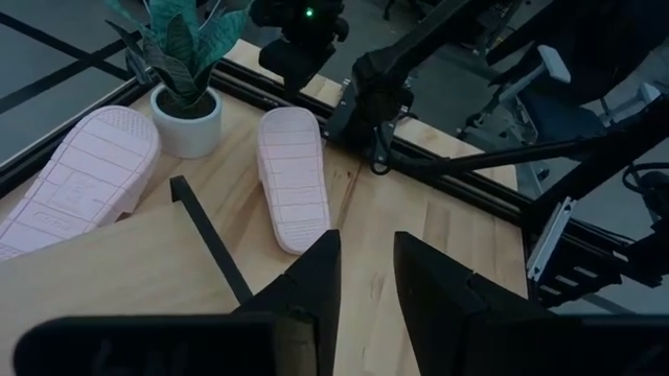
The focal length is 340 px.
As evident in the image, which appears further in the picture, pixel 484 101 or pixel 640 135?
pixel 484 101

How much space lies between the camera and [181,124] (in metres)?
0.464

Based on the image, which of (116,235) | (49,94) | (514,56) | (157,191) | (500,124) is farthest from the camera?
(500,124)

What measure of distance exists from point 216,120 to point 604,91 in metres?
2.187

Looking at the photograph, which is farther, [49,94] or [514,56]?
[514,56]

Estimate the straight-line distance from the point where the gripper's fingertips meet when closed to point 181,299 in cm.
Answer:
20.2

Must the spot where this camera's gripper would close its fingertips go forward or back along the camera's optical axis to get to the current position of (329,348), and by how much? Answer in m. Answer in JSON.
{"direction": "back", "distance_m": 0.030}

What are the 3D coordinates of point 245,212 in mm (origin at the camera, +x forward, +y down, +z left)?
(488, 31, 132)

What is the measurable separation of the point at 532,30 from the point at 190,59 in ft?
6.697

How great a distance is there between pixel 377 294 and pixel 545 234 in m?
0.344

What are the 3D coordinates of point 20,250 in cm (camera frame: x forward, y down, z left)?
(33.8, 5.9, 31.9)

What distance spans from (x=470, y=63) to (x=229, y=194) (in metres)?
3.030

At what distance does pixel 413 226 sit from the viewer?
574mm

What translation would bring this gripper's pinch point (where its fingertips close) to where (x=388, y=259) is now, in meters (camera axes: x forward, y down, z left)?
(0.405, 0.085, -0.068)

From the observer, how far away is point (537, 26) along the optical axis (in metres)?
1.804

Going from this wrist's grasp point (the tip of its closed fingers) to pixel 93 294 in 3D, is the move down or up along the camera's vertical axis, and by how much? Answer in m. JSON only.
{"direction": "down", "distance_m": 0.054}

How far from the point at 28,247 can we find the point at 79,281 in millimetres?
162

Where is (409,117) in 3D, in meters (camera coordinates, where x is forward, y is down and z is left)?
(0.769, -0.168, -0.165)

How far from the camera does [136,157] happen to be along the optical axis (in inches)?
16.27

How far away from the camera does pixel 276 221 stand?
0.452m

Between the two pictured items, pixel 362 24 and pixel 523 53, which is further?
pixel 362 24

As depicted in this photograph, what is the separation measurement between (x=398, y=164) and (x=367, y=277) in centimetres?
24.2

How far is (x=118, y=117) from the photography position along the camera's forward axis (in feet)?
1.418

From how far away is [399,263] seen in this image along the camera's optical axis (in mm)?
97

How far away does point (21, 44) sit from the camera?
1718mm

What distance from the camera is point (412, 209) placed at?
598mm

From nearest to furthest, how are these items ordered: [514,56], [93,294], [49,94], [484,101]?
1. [93,294]
2. [49,94]
3. [514,56]
4. [484,101]
